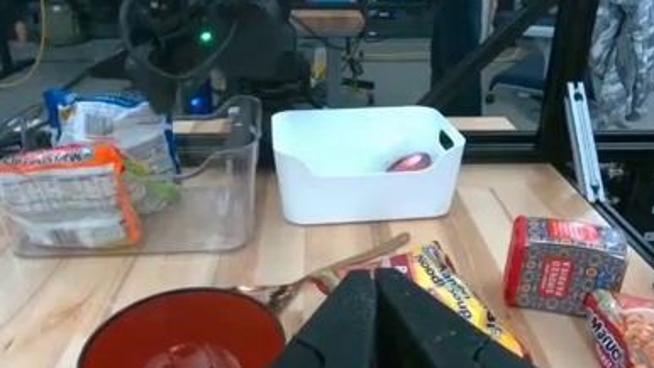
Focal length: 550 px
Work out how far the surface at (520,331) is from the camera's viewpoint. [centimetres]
About 42.1 centimetres.
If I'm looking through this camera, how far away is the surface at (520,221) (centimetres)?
About 44.4 centimetres.
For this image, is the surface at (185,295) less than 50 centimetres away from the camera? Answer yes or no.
Yes.
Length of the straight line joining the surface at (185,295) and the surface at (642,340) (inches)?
About 11.7 inches.
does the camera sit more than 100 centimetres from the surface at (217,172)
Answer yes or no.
No.
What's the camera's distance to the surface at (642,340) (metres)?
About 0.345 metres.
